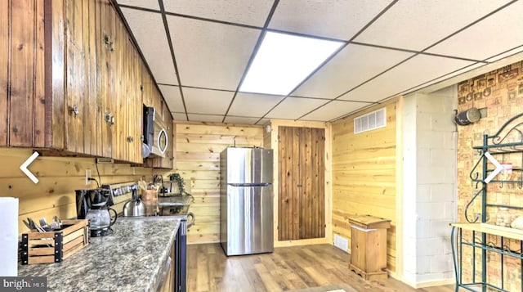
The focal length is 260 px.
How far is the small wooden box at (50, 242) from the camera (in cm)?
108.8
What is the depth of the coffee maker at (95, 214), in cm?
154.5
